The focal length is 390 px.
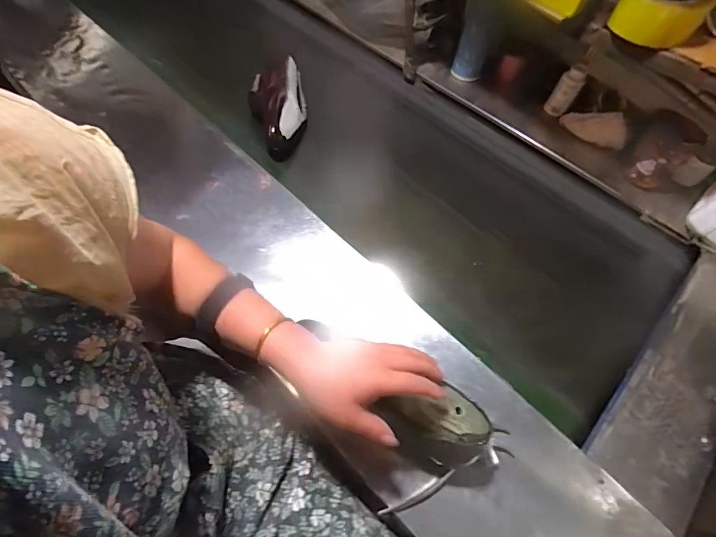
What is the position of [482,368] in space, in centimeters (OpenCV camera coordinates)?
(17.2, 13.9, 53.6)

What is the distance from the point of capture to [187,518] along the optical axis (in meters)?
0.354

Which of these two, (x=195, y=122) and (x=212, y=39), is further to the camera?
(x=212, y=39)

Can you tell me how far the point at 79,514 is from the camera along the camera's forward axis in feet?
0.609

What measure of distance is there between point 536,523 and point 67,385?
51.1 cm

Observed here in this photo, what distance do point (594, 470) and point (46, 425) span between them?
570 millimetres

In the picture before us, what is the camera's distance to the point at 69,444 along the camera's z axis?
7.96 inches

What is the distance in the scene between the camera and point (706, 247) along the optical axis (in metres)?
0.697

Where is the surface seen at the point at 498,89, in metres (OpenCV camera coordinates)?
(0.347, -0.442, 0.957)

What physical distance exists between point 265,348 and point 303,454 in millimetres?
159

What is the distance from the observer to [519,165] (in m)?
0.822

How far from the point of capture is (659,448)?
0.515 metres

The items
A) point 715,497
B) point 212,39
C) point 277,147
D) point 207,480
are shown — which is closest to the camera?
point 207,480

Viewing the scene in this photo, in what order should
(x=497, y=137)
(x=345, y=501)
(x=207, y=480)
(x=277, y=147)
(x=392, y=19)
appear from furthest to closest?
1. (x=392, y=19)
2. (x=497, y=137)
3. (x=277, y=147)
4. (x=345, y=501)
5. (x=207, y=480)

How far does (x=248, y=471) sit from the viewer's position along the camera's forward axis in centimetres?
42.3

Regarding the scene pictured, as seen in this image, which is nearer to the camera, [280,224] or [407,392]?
[407,392]

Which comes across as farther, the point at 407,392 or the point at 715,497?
the point at 715,497

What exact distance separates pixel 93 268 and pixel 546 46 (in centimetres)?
98.6

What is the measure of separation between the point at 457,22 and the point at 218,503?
1.040 meters

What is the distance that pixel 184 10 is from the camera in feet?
4.181

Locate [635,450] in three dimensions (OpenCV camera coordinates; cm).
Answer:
(36.6, 24.0, 51.1)

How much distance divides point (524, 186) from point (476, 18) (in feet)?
1.204

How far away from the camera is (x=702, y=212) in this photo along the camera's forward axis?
0.688m
